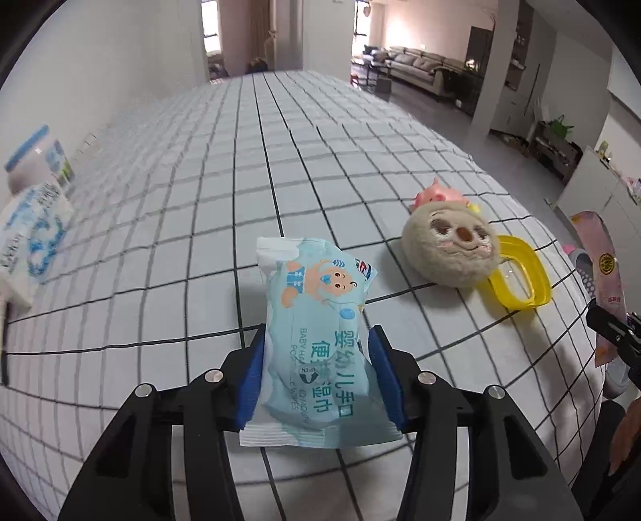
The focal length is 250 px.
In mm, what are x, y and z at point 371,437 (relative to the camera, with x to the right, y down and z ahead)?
(20, 66, 78)

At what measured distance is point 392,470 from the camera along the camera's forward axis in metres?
0.091

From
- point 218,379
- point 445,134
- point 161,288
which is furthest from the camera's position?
point 445,134

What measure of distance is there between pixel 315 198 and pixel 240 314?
120 mm

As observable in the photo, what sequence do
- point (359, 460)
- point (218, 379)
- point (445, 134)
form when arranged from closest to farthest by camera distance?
point (218, 379) → point (359, 460) → point (445, 134)

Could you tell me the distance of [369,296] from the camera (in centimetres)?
15.3

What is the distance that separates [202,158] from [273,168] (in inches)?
4.17

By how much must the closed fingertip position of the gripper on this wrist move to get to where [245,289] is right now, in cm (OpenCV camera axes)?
(-4.9, -2.1, 2.4)

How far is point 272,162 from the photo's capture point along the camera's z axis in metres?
0.247

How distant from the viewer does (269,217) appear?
0.639 feet

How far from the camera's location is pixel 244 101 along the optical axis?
418 mm

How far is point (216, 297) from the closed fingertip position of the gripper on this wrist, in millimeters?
72

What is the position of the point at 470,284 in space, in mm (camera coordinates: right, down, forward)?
(89, 10, 127)

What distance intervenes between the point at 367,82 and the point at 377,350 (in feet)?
14.923

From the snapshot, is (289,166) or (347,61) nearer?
(289,166)

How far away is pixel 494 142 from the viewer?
233.1 cm

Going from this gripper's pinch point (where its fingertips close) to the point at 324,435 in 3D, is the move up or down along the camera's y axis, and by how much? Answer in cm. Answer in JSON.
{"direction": "down", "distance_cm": 3.2}

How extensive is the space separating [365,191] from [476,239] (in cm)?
11.6

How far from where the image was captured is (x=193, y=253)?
172 millimetres

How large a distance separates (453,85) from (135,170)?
4690 mm

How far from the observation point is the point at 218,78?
2.602m

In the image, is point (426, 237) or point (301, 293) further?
point (426, 237)

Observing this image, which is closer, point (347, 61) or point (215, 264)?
point (215, 264)

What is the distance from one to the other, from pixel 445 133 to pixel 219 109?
8.919 ft

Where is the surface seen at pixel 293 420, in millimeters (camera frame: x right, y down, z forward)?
(-11, 61, 84)

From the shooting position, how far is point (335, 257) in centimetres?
11.5

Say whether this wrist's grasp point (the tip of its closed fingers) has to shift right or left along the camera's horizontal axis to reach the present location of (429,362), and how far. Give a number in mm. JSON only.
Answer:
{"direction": "right", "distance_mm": 64}
